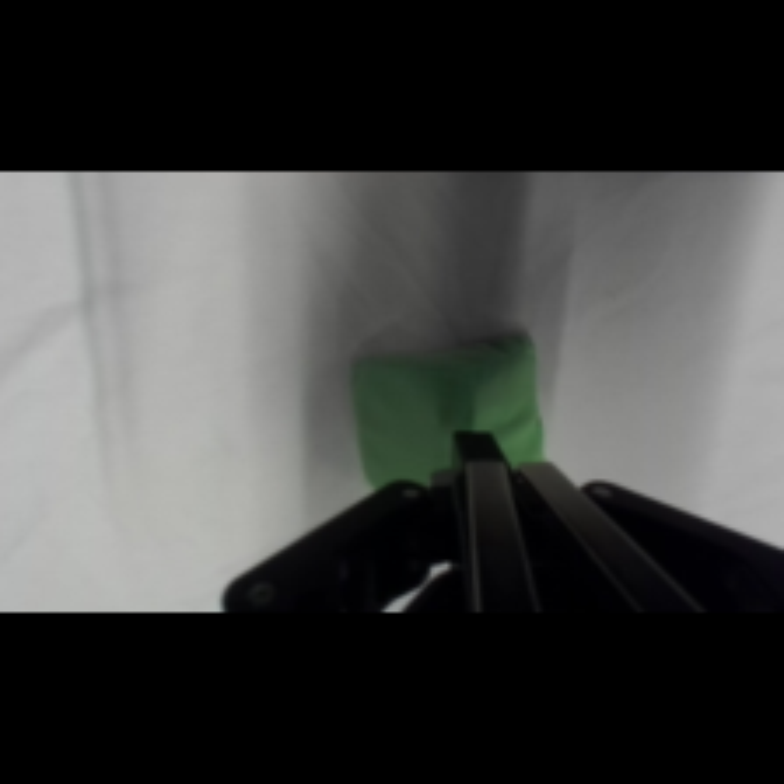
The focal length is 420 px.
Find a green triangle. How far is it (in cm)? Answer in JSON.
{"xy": [439, 407], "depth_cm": 19.1}
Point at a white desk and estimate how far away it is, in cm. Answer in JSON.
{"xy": [176, 351], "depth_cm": 22.1}
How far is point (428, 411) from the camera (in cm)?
19.3
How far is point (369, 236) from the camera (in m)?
0.21
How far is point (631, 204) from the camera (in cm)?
21.8
